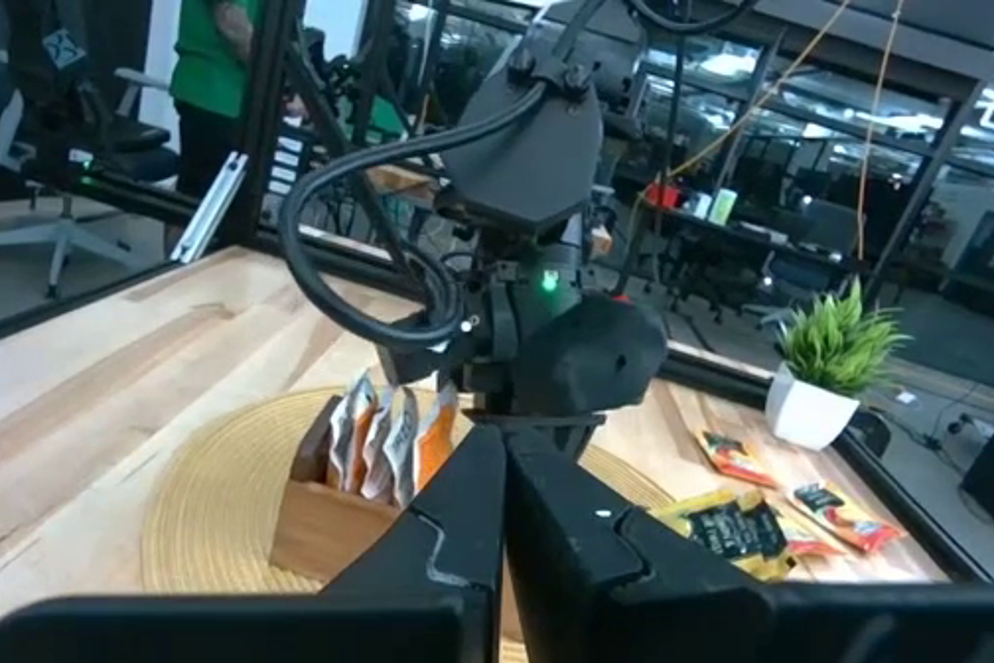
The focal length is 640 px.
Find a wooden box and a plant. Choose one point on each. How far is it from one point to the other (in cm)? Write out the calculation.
Wooden box: at (330, 525), depth ~ 30.5 cm
Plant: at (843, 338), depth ~ 63.7 cm
Difference across the image ~ 46.0 cm
Depth difference = 63.7 - 30.5 = 33.2 cm
Distance = sqrt(difference across the image**2 + depth difference**2) = sqrt(46.0**2 + 33.2**2) = 56.7 cm
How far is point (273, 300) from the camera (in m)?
0.641
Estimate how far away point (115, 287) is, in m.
0.565
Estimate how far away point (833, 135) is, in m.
3.832
